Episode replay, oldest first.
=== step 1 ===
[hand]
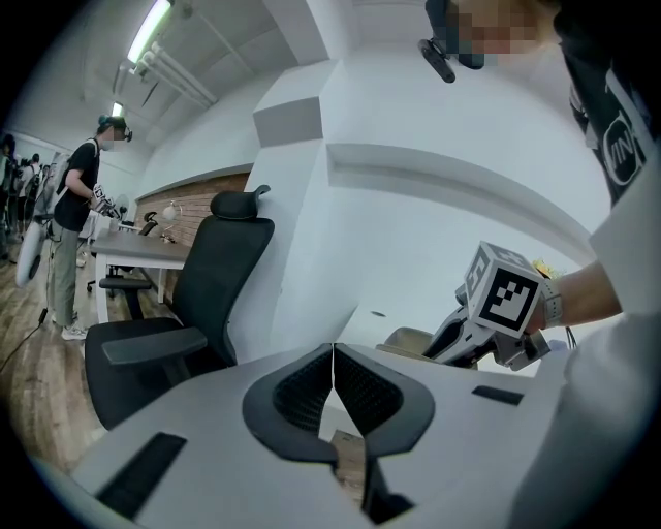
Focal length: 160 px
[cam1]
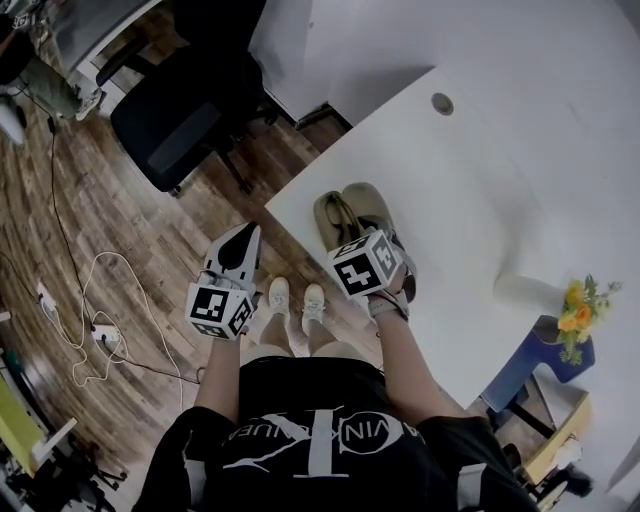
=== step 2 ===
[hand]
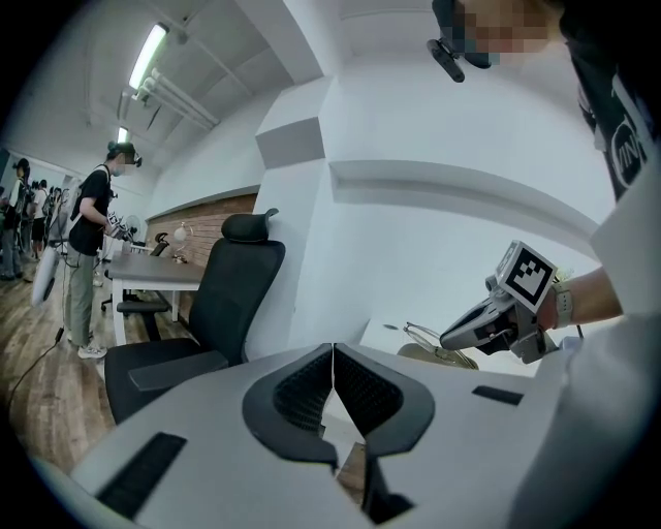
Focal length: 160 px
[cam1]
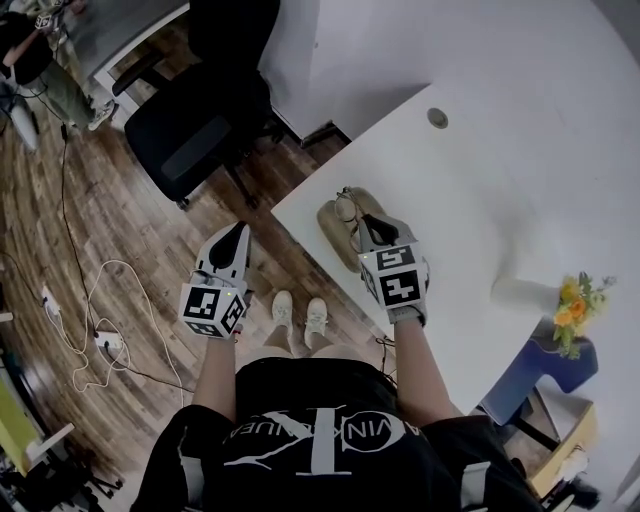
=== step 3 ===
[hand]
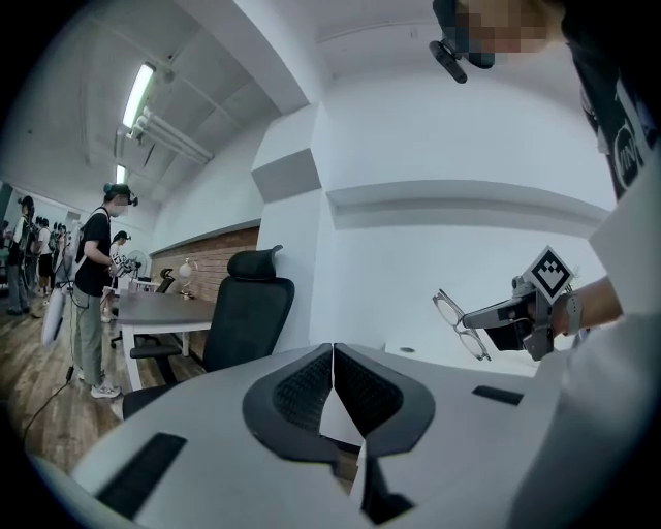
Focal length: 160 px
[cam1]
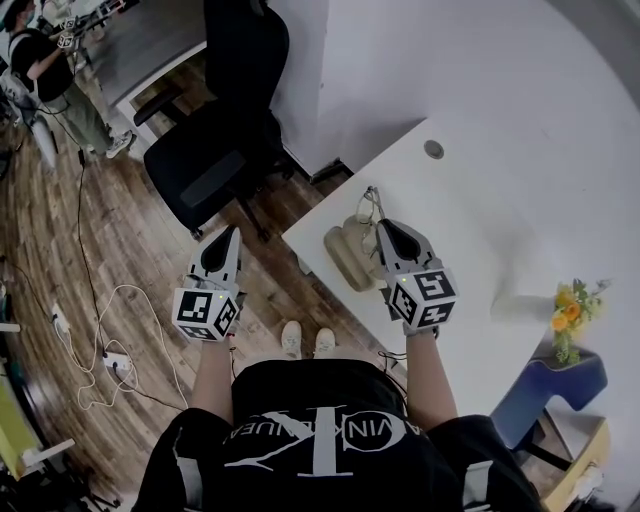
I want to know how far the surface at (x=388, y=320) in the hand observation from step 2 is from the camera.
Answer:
about 27 inches
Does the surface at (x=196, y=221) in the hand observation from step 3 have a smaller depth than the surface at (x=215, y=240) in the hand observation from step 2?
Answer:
no
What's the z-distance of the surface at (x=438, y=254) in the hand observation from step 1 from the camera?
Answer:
about 25 inches
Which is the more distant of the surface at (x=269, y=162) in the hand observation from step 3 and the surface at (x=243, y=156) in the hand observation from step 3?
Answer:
the surface at (x=243, y=156) in the hand observation from step 3
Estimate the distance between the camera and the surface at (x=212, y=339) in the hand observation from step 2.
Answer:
about 21 inches
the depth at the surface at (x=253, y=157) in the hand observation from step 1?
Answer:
about 33 inches
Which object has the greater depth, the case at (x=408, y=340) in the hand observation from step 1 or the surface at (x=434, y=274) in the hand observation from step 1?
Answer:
the surface at (x=434, y=274) in the hand observation from step 1
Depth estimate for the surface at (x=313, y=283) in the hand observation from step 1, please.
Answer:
about 31 inches
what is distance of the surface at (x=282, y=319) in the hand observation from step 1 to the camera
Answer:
about 27 inches
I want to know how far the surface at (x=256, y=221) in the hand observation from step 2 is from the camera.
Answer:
about 24 inches
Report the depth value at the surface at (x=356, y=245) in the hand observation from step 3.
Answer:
about 32 inches
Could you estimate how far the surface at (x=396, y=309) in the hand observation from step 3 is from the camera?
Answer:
about 27 inches
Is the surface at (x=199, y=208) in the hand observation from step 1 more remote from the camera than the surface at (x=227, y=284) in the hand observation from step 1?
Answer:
yes
